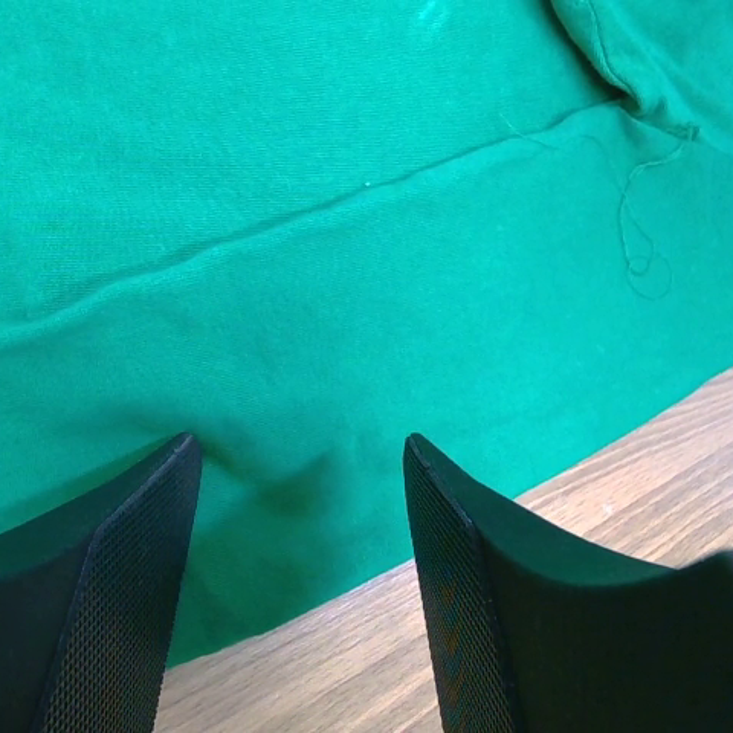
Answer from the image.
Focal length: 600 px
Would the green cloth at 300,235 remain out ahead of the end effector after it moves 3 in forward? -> no
